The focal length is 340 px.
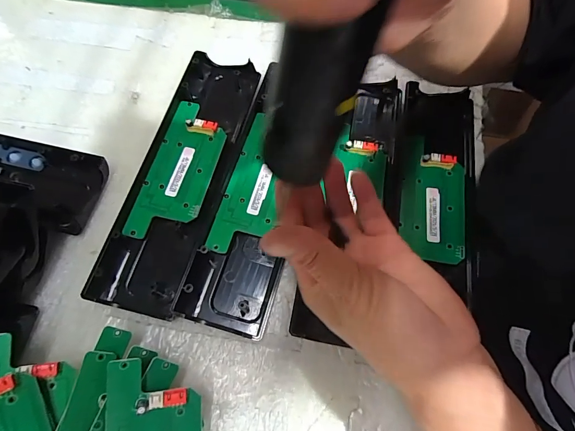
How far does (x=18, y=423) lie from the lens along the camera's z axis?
20.0 cm

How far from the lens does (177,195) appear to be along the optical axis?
289 mm

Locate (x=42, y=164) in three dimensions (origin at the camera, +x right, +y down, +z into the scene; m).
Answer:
(-0.220, -0.046, 0.306)

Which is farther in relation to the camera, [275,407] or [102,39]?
[102,39]

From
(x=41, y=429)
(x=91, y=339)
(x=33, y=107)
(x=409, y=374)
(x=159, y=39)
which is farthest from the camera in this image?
(x=159, y=39)

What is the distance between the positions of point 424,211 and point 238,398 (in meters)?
0.20

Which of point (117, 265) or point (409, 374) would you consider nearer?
point (409, 374)

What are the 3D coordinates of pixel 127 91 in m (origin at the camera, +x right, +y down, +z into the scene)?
(-0.161, -0.125, 0.343)

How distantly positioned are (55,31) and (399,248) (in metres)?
0.42

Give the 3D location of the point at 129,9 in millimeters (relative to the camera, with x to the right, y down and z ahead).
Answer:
(-180, -235, 389)

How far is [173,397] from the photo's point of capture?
208 mm

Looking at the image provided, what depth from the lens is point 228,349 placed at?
0.25 metres

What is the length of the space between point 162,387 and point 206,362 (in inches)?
1.49

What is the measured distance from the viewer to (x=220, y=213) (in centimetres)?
28.2

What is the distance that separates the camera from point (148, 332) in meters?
0.26

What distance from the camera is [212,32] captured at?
1.236ft

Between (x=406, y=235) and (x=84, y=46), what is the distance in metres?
0.38

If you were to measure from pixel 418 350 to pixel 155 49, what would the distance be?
0.38m

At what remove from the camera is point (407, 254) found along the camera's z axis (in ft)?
0.66

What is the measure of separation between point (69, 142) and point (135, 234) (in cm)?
12.3

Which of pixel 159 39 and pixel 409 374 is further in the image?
pixel 159 39

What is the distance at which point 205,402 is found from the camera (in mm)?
240

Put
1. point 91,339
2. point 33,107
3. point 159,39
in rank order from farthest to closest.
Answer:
1. point 159,39
2. point 33,107
3. point 91,339
